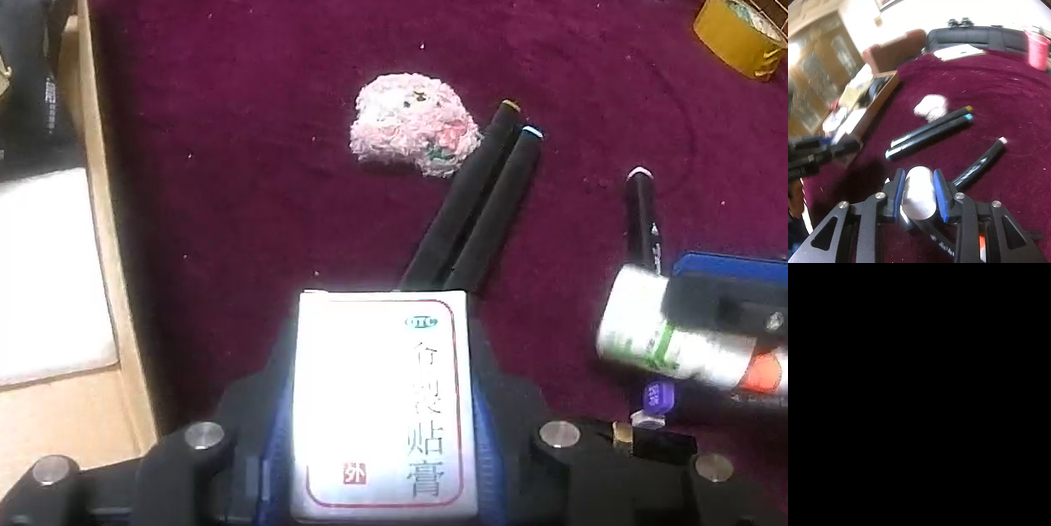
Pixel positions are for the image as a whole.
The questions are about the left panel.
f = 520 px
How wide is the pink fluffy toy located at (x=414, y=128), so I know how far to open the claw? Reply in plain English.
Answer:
Probably around 6.1 cm.
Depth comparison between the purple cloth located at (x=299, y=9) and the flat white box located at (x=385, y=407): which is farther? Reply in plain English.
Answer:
The purple cloth is more distant.
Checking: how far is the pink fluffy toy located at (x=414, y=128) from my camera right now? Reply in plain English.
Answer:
23.5 cm or so.
